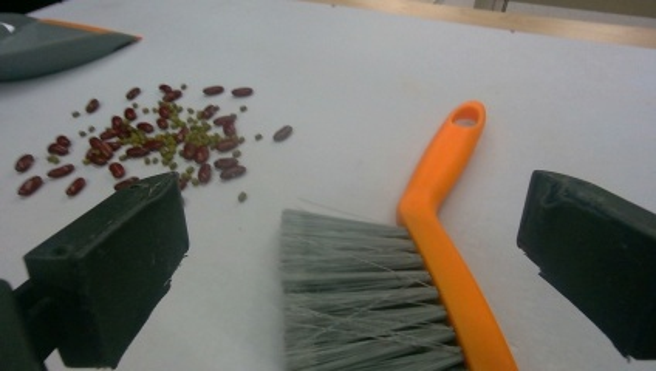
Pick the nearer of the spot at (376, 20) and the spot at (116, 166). spot at (116, 166)
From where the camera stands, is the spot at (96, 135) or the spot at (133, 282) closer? spot at (133, 282)
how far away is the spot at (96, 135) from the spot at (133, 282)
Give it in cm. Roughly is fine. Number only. 24
